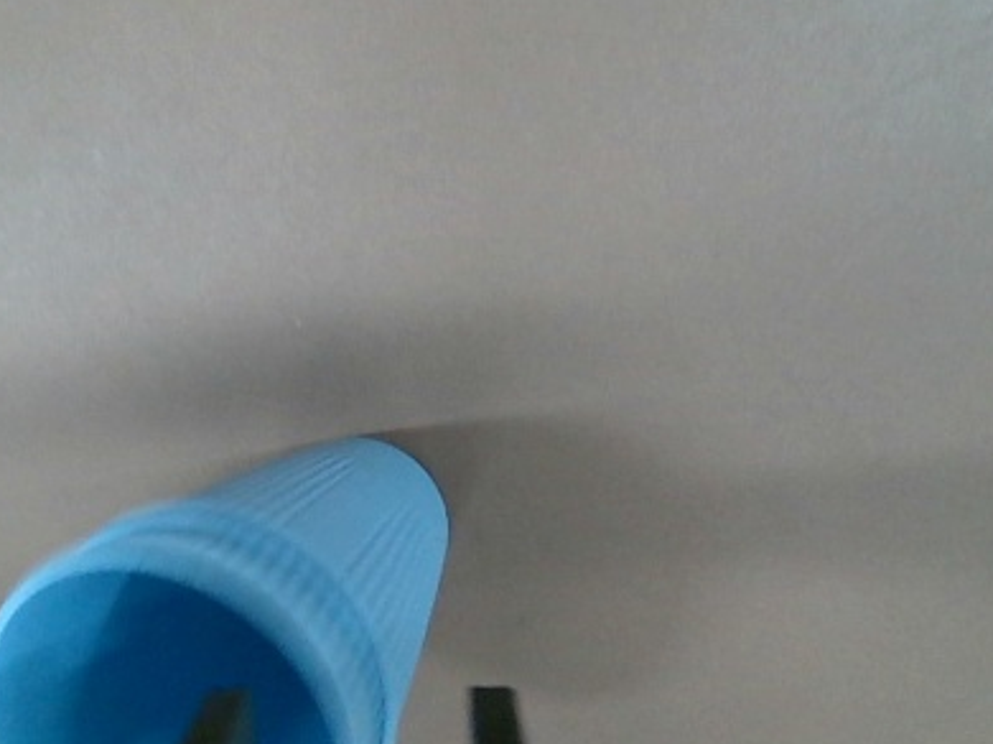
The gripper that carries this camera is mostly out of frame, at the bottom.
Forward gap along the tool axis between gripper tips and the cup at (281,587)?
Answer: 0.007 metres
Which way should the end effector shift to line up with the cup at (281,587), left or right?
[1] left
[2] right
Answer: 1
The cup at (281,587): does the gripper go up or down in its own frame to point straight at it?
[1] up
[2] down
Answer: 1
